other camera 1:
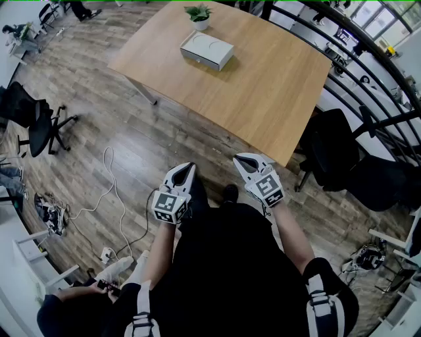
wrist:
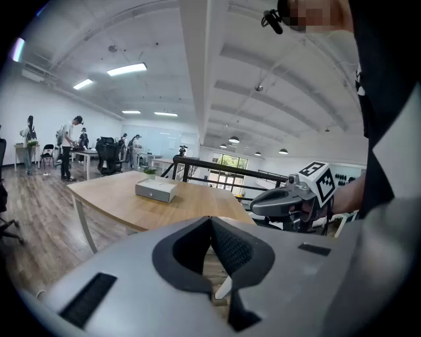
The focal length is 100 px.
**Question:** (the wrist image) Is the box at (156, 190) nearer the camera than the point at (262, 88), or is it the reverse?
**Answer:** The box at (156, 190).

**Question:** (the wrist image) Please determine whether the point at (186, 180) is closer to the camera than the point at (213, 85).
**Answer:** Yes

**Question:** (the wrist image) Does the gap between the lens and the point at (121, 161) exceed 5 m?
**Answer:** No

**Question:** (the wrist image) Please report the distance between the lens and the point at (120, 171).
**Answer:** Roughly 2.12 m.

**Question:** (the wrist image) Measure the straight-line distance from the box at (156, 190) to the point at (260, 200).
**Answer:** Roughly 0.58 m.

